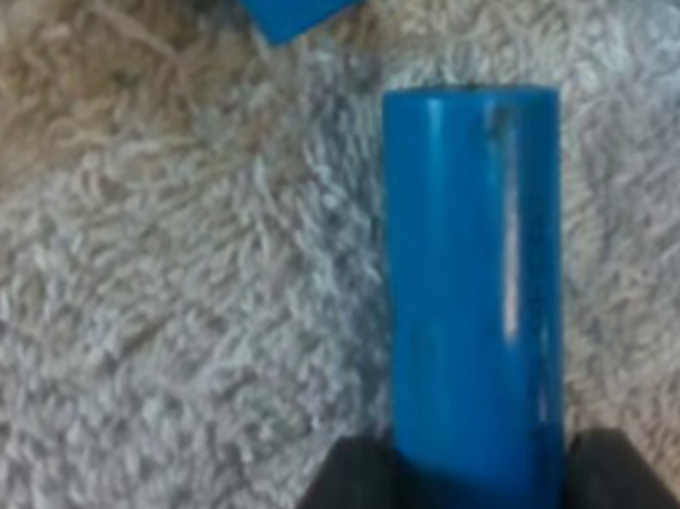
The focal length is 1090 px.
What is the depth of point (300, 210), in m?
0.116
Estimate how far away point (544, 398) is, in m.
0.094
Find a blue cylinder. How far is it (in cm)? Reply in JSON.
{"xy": [469, 153], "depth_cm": 8.9}
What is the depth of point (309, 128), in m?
0.115
